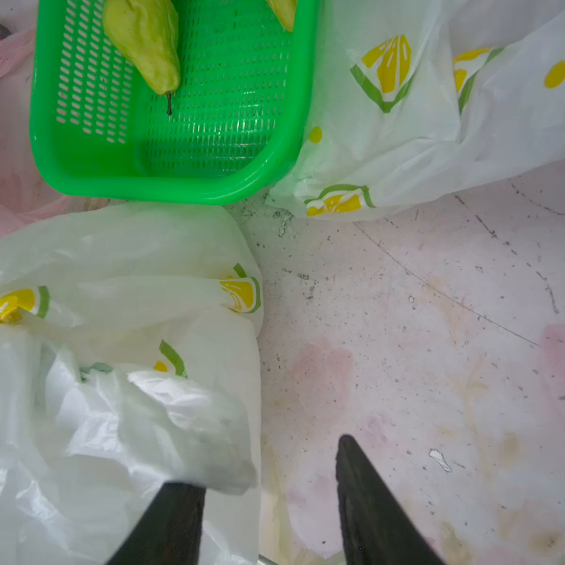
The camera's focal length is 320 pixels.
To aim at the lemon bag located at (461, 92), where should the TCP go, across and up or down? Right 11.7 centimetres, then up 9.5 centimetres
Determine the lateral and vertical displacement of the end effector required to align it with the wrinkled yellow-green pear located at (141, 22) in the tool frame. Left 11.9 centimetres, then up 15.3 centimetres
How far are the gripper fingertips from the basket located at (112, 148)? Roughly 34.4 centimetres
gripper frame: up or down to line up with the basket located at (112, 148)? Up
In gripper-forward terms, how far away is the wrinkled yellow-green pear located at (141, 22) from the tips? Roughly 29.3 centimetres
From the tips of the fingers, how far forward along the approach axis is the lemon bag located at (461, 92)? Roughly 15.7 centimetres
